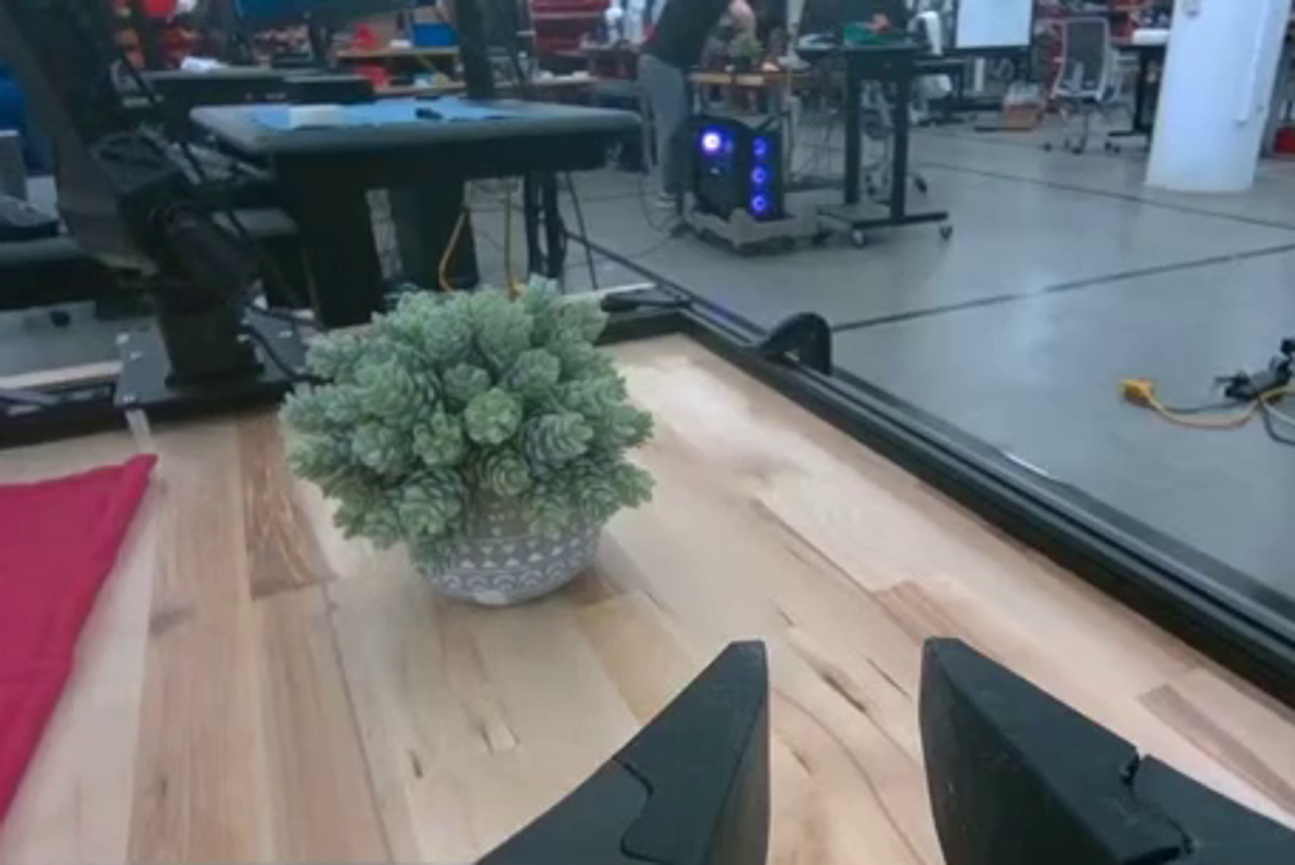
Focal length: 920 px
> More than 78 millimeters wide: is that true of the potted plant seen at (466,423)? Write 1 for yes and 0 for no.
1
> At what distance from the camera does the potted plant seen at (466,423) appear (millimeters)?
353
